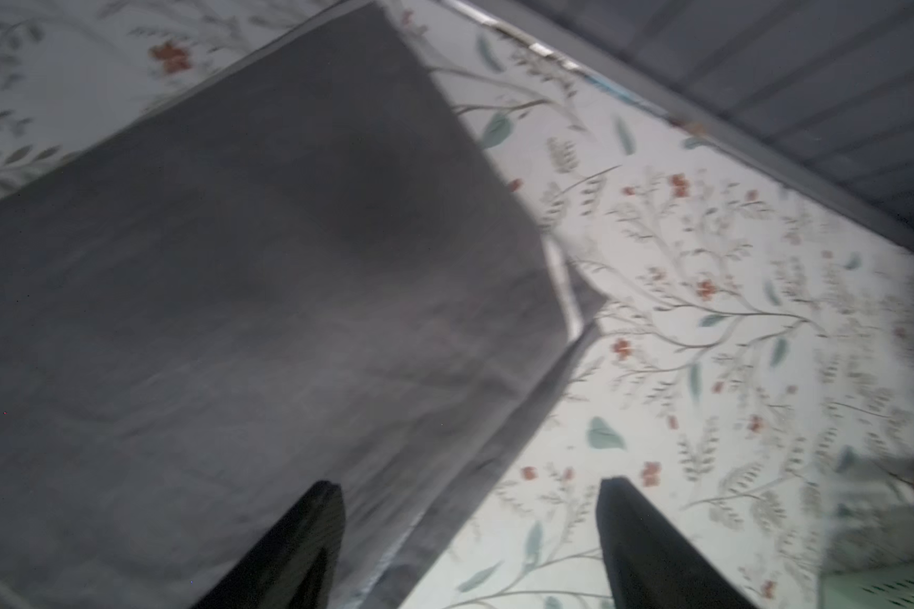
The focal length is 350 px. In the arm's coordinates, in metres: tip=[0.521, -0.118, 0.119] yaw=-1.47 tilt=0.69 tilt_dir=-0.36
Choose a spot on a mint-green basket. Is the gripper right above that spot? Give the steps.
Mint-green basket: at (879, 585)
Spot straight below the gripper: (410, 432)
Error right in the picture ≈ 0.369 m
Error up in the picture ≈ -0.138 m
Picture right, in the arm's axes = (cos(yaw), sin(yaw)) = (cos(-1.47), sin(-1.47)) = (0.101, -0.995)
Picture up, in the arm's axes = (-sin(yaw), cos(yaw)) = (0.995, 0.101)
Move = error right × picture right + error up × picture up = 0.369 × (0.101, -0.995) + (-0.138) × (0.995, 0.101) = (-0.100, -0.381) m
Goal = tip + move = (0.521, -0.118) + (-0.100, -0.381) = (0.421, -0.499) m
Length of the move = √((-0.100)² + (-0.381)²) = 0.394 m
Lined up (within 0.02 m)? 0.394 ≥ 0.02, so no
